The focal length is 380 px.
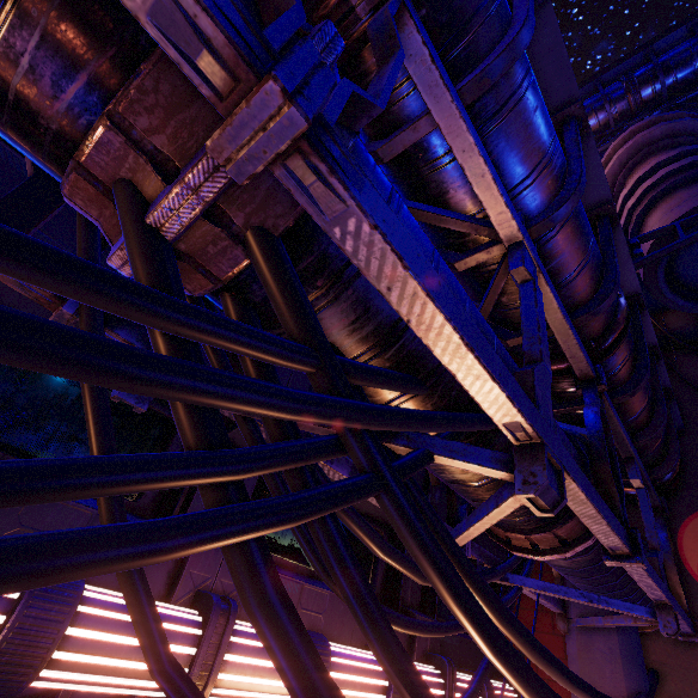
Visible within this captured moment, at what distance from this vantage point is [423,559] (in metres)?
2.12

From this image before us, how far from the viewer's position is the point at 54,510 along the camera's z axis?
3.79 meters

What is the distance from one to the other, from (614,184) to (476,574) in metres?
13.6

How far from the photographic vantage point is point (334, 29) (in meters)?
1.82

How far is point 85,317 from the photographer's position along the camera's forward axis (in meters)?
2.30

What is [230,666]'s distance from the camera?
4044 millimetres

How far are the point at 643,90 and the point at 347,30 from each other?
114 ft

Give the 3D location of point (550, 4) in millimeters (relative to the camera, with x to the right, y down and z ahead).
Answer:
(2100, -3576, 4027)

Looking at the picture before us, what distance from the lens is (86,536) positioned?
40.3 inches

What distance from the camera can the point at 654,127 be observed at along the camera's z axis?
1100cm

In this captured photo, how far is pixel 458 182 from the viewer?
3.86 m

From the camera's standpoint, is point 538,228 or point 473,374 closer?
point 473,374

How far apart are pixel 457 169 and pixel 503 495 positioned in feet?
9.92

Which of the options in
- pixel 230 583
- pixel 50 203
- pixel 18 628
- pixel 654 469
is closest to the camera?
pixel 50 203

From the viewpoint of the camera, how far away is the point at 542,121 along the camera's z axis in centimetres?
379

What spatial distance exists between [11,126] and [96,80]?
49 centimetres

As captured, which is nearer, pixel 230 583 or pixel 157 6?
pixel 157 6

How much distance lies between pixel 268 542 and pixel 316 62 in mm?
6491

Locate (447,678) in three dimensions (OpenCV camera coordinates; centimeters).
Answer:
(176, 586, 656)

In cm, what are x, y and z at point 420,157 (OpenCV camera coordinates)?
(70, -188, 379)

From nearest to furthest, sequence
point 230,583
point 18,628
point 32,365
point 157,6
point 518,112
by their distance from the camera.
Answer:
point 32,365, point 157,6, point 18,628, point 518,112, point 230,583

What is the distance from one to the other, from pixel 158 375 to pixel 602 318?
18.8 ft

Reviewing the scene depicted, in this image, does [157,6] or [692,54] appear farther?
[692,54]
